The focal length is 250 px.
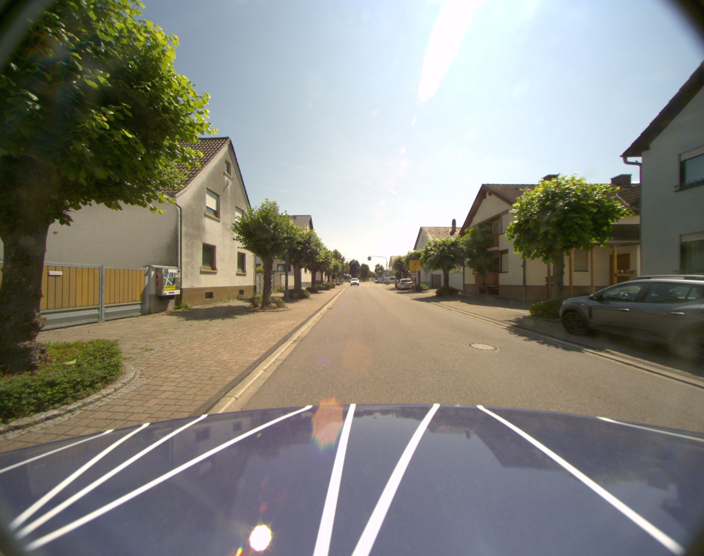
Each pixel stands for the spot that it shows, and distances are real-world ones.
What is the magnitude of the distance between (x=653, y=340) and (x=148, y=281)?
13.9 meters

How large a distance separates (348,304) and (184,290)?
345 inches

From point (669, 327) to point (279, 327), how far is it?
9108 millimetres

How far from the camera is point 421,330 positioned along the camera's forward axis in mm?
8177

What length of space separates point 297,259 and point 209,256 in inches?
213

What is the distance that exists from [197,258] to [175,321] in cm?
403

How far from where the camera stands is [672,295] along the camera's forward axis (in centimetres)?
465

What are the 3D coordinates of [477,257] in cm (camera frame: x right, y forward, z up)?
(987, 1971, 186)

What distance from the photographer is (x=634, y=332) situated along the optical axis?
509cm

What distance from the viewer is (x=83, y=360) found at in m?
3.58

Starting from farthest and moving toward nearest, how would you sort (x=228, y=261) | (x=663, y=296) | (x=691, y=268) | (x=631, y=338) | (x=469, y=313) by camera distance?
(x=228, y=261), (x=469, y=313), (x=691, y=268), (x=631, y=338), (x=663, y=296)

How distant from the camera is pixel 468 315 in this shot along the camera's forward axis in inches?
467

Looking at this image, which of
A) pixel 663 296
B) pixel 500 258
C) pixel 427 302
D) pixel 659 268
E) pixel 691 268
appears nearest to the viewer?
pixel 663 296

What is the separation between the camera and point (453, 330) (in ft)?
26.7

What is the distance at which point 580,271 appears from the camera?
15.1 meters

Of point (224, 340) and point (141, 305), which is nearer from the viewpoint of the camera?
point (224, 340)

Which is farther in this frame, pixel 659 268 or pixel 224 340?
pixel 659 268

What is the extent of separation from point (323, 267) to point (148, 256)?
16977mm

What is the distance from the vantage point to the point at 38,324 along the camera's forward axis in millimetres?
5889

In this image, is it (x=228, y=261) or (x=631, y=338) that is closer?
(x=631, y=338)

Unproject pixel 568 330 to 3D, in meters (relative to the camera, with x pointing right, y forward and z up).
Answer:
(5.81, 6.67, -1.35)

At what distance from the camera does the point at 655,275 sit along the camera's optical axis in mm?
8680

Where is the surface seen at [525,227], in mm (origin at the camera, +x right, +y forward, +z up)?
(6198, 8886, 1901)
